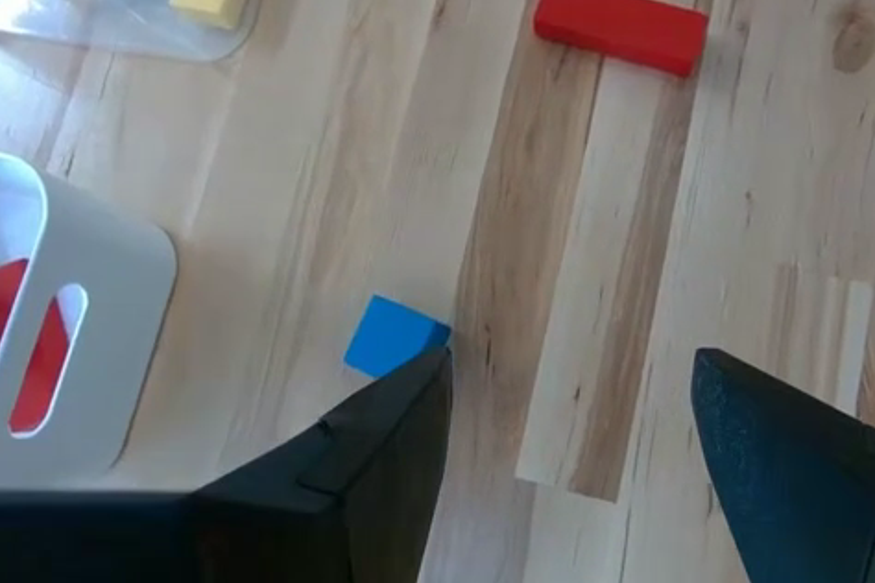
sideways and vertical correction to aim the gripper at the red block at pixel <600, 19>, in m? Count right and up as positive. [0.022, 0.072]
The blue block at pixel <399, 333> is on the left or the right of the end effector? left
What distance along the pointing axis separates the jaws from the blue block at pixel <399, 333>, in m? 0.122
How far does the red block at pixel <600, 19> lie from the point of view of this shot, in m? 0.272
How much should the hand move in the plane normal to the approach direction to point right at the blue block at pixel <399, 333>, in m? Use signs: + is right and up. [-0.063, -0.049]
